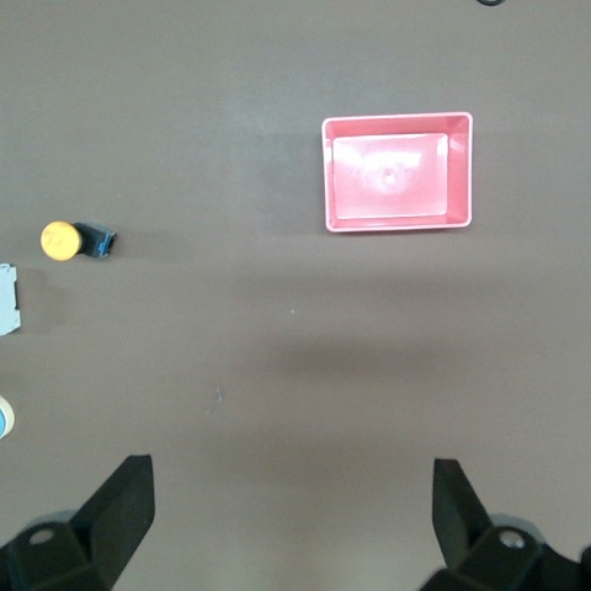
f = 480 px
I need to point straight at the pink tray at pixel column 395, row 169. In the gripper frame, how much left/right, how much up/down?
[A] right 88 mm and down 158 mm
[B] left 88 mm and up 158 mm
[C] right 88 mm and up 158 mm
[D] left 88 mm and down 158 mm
[C] right 88 mm and up 158 mm
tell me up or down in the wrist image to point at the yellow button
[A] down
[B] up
[B] up
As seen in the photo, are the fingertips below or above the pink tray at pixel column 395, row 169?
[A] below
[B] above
[A] below
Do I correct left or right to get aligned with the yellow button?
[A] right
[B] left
[B] left
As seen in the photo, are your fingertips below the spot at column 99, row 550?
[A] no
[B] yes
[A] no
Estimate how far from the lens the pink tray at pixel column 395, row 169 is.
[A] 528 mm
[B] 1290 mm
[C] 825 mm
[A] 528 mm
